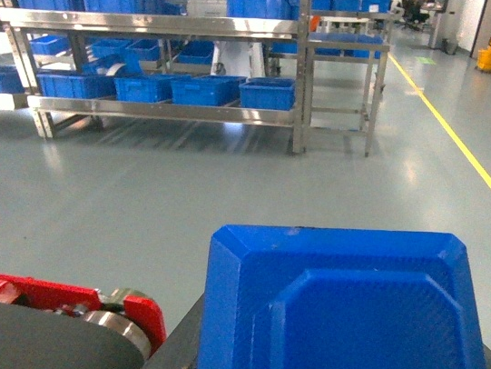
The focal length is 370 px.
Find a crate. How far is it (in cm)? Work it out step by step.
Position in the image: (246, 3)
Endpoints: (227, 2), (289, 5)
Apparent size = sqrt((289 - 227)^2 + (5 - 2)^2) = 62 px
Real size: about 37.7 cm
Distance from the camera = focal length * real size / apparent size = 370 * 37.7 / 62 = 225.0 cm
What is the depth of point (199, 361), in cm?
6.4
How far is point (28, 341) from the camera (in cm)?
34.1
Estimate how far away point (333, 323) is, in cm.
6.0
